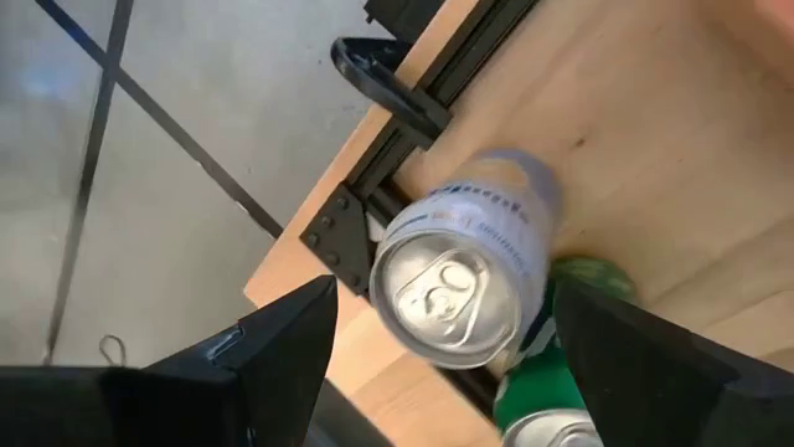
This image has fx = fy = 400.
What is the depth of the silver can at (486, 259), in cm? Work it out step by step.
Physical size ≈ 6.0 cm
Opposite edges: (384, 239), (546, 271)
Size in pixels = √((546 − 384)² + (271 − 239)²) = 165 px
Distance = focal length × physical size ÷ size in pixels = 400 × 6.0 ÷ 165 = 14.5 cm
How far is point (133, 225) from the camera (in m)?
1.838
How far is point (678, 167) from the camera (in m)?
0.200
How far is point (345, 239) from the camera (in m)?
0.271
